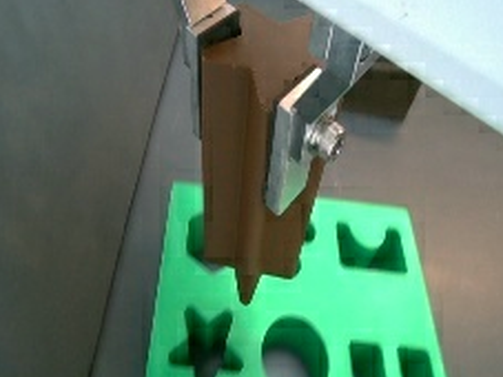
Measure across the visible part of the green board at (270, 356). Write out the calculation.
True size ≈ 22.8 cm
Edge pixels: (151, 343), (444, 375)
Size in the image = √((444 − 151)² + (375 − 343)²) = 295 px
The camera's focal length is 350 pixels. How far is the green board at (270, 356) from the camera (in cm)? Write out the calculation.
Distance from the camera = focal length × true size / size in the image = 350 × 22.8 / 295 = 27.1 cm
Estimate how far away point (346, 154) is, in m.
0.43
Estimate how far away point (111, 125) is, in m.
0.37
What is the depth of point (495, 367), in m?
0.33
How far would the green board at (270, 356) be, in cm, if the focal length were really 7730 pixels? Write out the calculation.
Distance from the camera = focal length × true size / size in the image = 7730 × 22.8 / 295 = 597.4 cm
